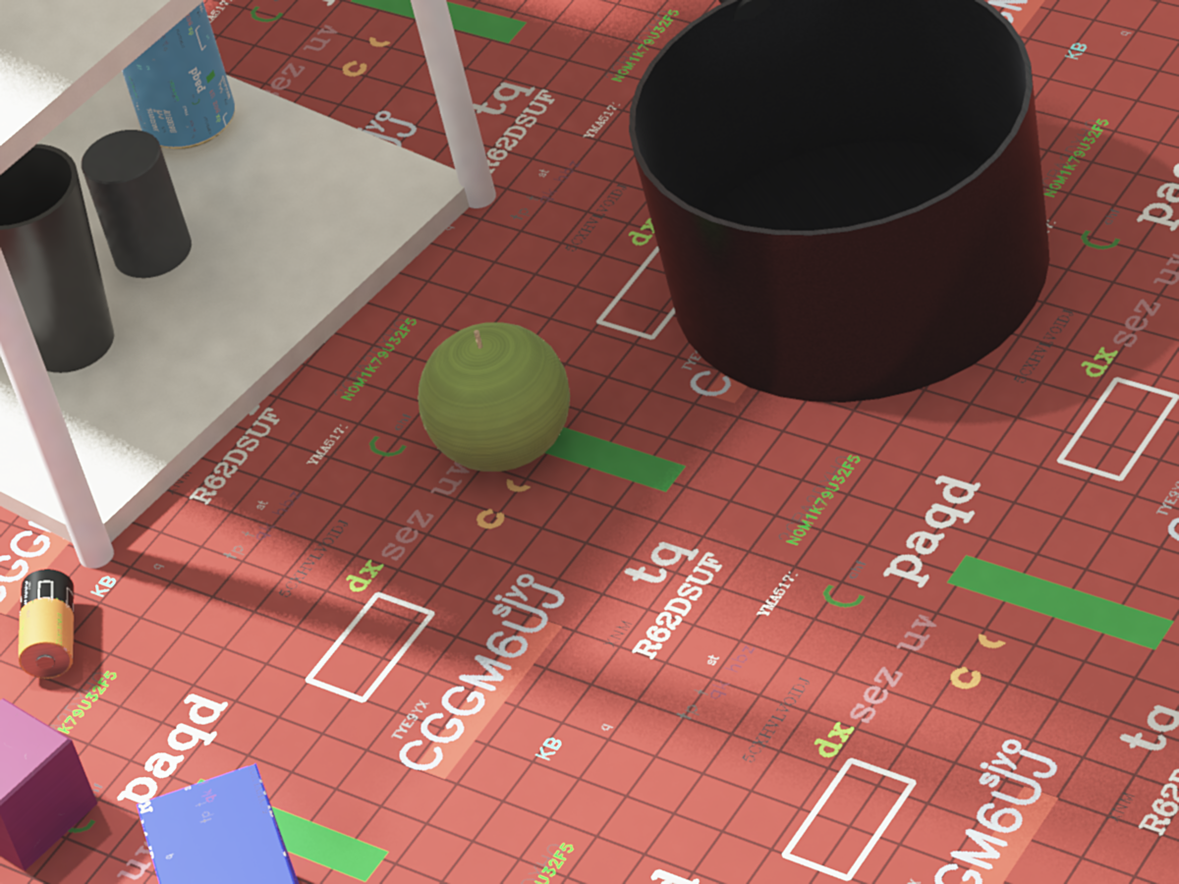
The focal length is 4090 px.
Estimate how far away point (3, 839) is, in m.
1.89
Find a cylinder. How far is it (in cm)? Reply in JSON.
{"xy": [137, 203], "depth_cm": 212.6}
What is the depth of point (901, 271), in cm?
196.2
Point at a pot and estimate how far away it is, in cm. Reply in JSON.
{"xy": [842, 157], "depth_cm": 214.7}
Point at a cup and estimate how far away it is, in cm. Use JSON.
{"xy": [54, 259], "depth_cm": 206.1}
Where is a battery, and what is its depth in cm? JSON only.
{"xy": [46, 624], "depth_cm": 197.5}
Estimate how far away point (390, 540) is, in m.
2.01
